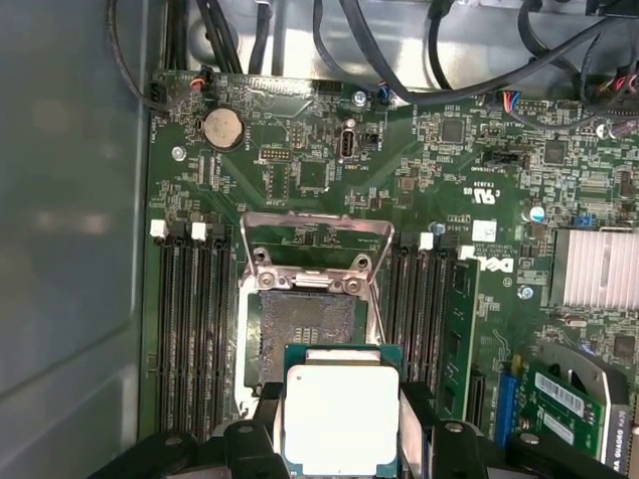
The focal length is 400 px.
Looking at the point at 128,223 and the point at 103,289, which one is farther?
the point at 128,223

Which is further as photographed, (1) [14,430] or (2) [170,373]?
(2) [170,373]

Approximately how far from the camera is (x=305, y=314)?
0.217 meters

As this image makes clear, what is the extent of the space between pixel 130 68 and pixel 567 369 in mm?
251

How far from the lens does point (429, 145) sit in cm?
22.0

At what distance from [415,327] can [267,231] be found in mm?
98

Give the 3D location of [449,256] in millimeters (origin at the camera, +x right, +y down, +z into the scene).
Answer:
(70, 9, 214)

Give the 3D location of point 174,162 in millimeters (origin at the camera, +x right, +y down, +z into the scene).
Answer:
(-79, -42, 216)

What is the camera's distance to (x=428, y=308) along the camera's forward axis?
0.221m

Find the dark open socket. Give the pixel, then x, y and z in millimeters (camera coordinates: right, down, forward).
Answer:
[305,325], at (-8, 47, 217)

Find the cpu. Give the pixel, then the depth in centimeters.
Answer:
[340,419], 15.1 centimeters

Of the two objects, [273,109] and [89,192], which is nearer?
[89,192]

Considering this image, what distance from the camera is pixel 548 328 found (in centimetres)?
22.7

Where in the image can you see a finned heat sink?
[601,267]

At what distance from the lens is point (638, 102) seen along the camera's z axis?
21.8 centimetres

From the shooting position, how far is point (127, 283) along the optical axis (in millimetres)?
206

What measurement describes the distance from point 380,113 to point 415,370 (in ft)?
0.474

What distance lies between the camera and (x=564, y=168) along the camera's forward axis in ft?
0.730

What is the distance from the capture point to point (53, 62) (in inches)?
5.42

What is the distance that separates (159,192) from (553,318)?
0.233 metres
